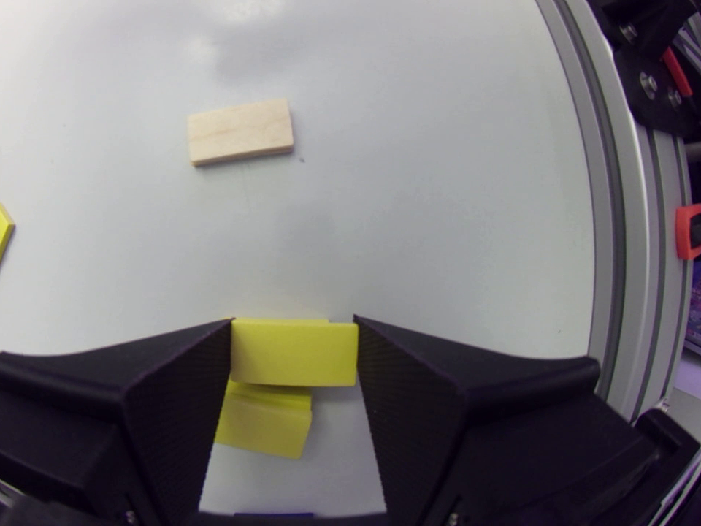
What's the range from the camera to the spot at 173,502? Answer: It's 0.061 metres away.
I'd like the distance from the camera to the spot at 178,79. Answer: I'd say 0.110 metres.
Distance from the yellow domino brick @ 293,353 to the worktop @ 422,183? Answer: About 0.088 metres apart.
